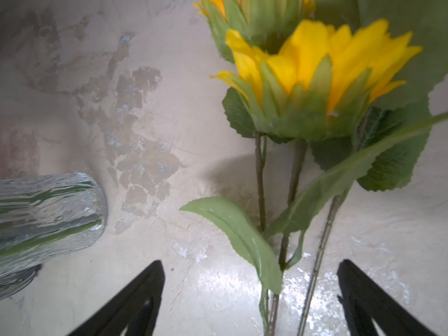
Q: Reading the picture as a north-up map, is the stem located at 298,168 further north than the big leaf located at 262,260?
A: yes
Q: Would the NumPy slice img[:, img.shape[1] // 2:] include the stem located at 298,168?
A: yes
